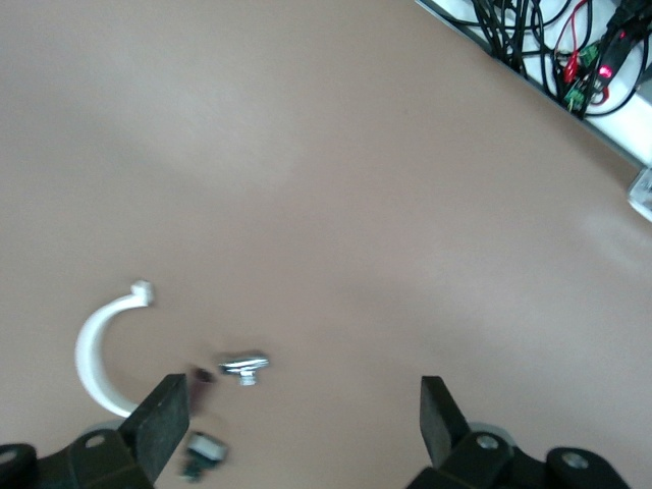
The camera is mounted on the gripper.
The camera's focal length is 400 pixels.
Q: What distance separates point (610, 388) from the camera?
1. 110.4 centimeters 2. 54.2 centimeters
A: 2
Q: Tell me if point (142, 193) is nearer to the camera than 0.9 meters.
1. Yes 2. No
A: 1
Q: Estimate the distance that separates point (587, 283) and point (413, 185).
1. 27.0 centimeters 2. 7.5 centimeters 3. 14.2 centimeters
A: 1
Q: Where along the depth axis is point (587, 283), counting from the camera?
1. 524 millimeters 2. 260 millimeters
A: 1
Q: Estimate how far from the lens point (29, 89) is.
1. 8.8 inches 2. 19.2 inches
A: 2
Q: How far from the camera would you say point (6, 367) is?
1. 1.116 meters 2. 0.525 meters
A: 2
